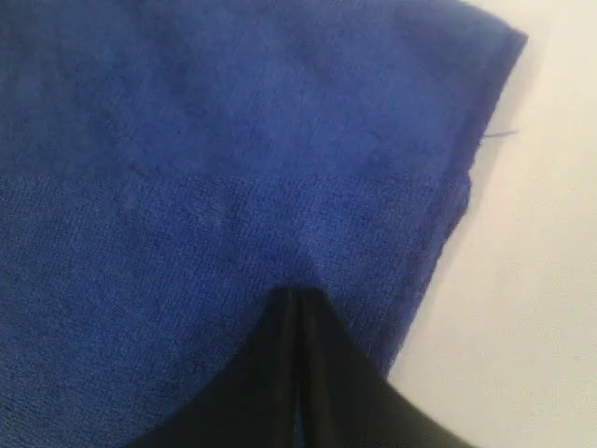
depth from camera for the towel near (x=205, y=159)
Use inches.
4.8in
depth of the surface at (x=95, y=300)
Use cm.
11.6cm
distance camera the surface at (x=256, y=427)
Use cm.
6.2cm
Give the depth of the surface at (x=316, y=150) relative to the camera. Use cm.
12.1cm
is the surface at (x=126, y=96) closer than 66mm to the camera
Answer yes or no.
no
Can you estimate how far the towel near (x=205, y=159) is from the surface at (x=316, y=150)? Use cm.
2.9cm
